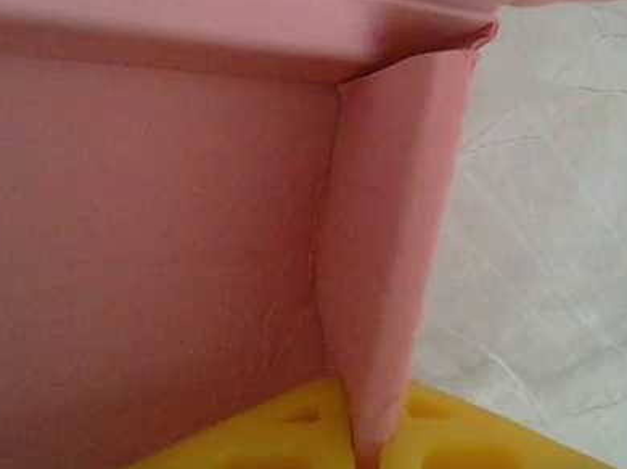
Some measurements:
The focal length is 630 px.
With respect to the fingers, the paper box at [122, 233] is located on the left.
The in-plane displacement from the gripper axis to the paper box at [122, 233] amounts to 0.034 metres to the left and 0.026 metres up.
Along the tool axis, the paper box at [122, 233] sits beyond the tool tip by 0.008 metres.
